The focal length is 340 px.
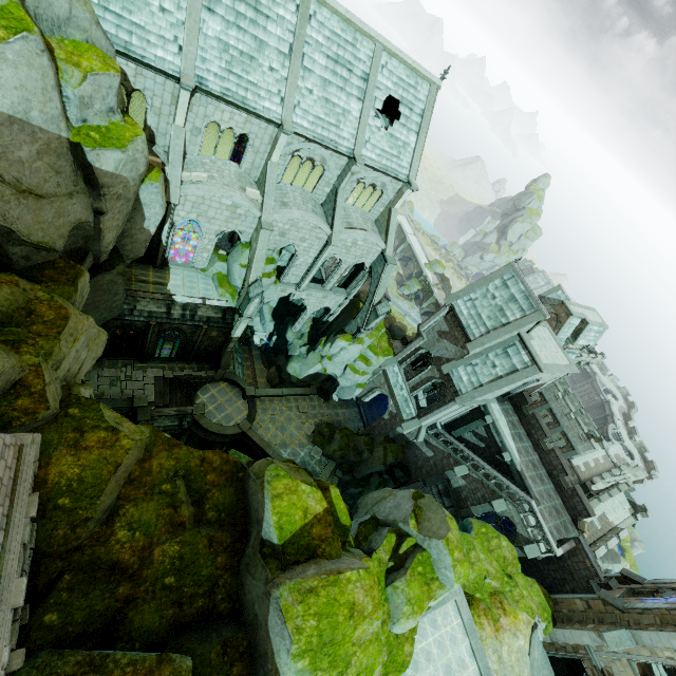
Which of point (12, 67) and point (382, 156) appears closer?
point (12, 67)

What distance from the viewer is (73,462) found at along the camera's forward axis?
419 inches

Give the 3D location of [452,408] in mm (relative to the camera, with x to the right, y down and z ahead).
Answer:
(10071, 6173, 29703)

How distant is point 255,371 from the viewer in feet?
143

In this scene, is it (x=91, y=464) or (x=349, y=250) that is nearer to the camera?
(x=91, y=464)

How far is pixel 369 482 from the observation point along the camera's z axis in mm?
33688

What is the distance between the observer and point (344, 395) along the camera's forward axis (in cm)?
3725

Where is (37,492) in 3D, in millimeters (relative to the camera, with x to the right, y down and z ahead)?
(-8356, 4303, 9398)

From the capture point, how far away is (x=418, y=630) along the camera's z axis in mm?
16859

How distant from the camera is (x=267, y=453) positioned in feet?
99.5

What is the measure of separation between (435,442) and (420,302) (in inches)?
1514

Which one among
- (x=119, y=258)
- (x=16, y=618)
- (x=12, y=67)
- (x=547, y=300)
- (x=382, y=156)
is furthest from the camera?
(x=547, y=300)

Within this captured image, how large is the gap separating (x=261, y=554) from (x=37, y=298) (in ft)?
39.7

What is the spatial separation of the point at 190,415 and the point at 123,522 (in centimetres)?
1860

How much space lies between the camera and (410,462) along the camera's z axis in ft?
113

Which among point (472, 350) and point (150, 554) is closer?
point (150, 554)

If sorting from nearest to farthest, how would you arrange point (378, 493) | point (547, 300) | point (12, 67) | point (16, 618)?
point (16, 618) < point (12, 67) < point (378, 493) < point (547, 300)

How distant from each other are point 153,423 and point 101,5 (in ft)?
84.2

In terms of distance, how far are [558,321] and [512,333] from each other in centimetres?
2160

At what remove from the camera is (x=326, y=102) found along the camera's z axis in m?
23.2

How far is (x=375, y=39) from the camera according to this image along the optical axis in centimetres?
2347

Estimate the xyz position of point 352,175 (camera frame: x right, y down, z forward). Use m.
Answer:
(1.09, -12.43, 25.91)

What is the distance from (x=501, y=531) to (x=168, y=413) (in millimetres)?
28147
